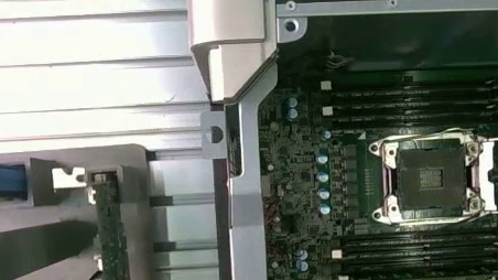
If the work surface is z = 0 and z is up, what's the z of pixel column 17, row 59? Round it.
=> roughly 0 centimeters
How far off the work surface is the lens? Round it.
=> roughly 38 centimeters
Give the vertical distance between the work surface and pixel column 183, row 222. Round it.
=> roughly 0 centimeters
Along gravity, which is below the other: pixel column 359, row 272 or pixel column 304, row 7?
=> pixel column 359, row 272
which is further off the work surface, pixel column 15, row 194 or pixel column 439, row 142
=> pixel column 15, row 194
